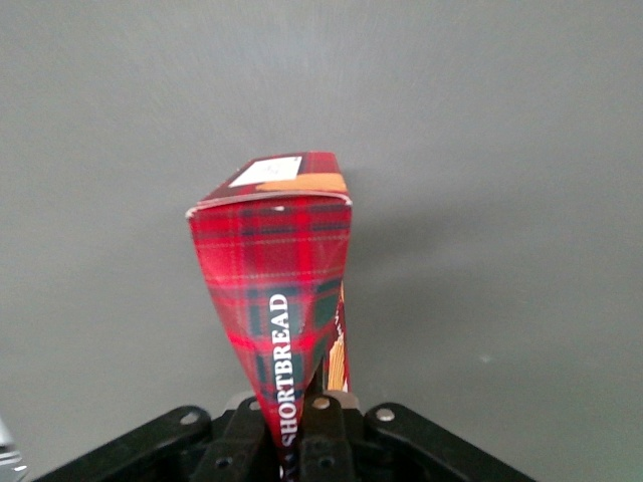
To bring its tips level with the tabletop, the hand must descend 13 centimeters.
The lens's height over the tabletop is 27 centimeters.
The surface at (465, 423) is 0 centimeters above the tabletop.
